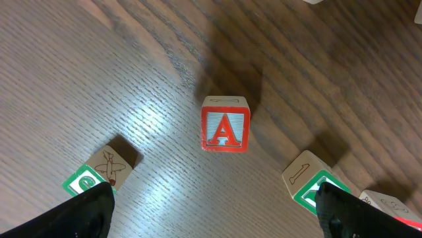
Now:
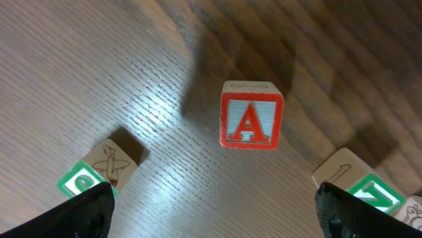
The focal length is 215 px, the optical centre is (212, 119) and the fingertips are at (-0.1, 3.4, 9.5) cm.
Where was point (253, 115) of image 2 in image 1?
[226, 124]
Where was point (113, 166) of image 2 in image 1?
[111, 169]
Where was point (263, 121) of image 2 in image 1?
[235, 129]
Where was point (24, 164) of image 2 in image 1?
[30, 169]
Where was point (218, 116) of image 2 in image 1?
[200, 125]
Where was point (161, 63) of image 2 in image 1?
[153, 81]
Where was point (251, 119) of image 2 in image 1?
[225, 127]
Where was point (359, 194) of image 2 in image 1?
[313, 187]
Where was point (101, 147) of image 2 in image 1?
[101, 153]
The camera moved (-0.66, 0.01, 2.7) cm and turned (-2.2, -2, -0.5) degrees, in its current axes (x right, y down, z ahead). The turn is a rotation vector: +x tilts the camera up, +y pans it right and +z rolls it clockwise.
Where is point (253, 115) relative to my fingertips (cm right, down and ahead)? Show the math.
In image 1: (226, 124)
Lens distortion: small
With the camera's turn undone = (226, 124) rotated by (2.2, 2, 0.5) degrees = (234, 116)
Parallax in x = 234 - 253 = -19 px
Pixels from centre = 234 - 212 = 22 px
Depth = (focal length * move right - pixels from centre * move ahead) / parallax = (215 * (-0.66) - 22 * 2.7) / (-19) = (-141.9 - 59.4) / (-19) = -201.3 / (-19) = 10.6 cm
Right of the camera = (x - centre x) * depth / focal length = (253 - 212) * 10.6 / 215 = 2.0 cm
Down from the camera = (y - centre y) * depth / focal length = (115 - 119) * 10.6 / 215 = -0.2 cm
From the fingertips = (right, down, depth) - fingertips = (2.0, -0.2, 10.6) - (-0.1, 3.4, 9.5) = (2.1, -3.6, 1.1) cm
Is that point where the fingertips would close? no
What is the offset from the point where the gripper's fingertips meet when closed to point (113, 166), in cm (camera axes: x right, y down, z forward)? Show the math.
In image 1: (111, 169)
Lens distortion: small
With the camera's turn undone = (111, 169) rotated by (2.2, 2, 0.5) degrees = (120, 159)
Parallax in x = 120 - 113 = 7 px, too small to triangulate
Depth by eye ~ 13.8 cm
Right of the camera = (x - centre x) * depth / focal length = (113 - 212) * 13.8 / 215 = -6.4 cm
Down from the camera = (y - centre y) * depth / focal length = (166 - 119) * 13.8 / 215 = 3.0 cm
From the fingertips = (right, down, depth) - fingertips = (-6.4, 3.0, 13.8) - (-0.1, 3.4, 9.5) = (-6.3, -0.4, 4.3) cm
Is that point where the fingertips would close? no
